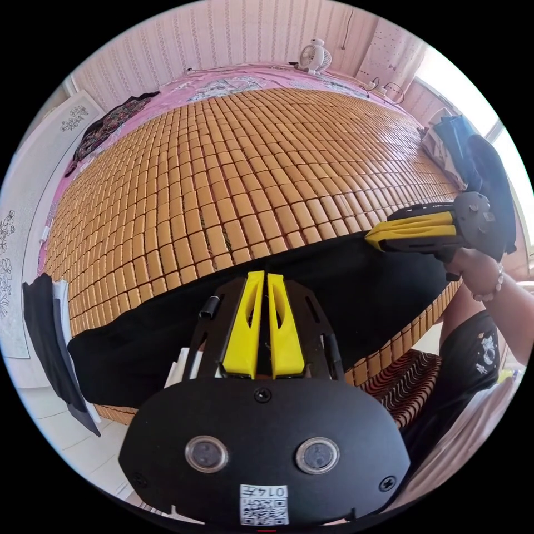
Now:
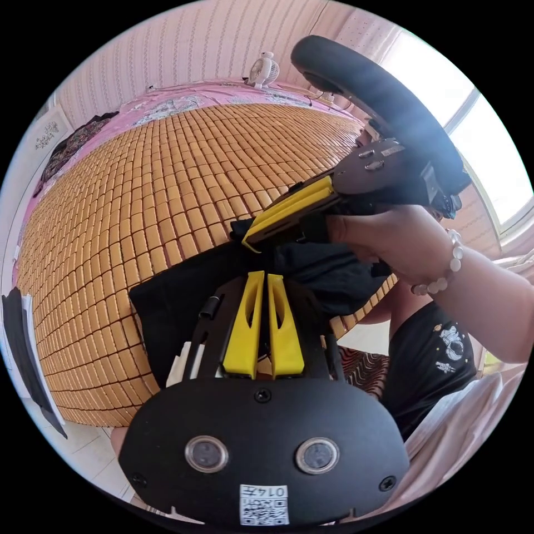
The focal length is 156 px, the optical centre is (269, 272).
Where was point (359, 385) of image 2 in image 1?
[415, 379]
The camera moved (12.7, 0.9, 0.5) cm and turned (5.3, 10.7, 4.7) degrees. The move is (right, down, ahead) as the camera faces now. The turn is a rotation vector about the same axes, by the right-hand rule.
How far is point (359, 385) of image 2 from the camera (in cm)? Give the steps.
Match in image 1: (415, 379)
Lens distortion: too large to triangulate
Depth ≈ 23.4 cm
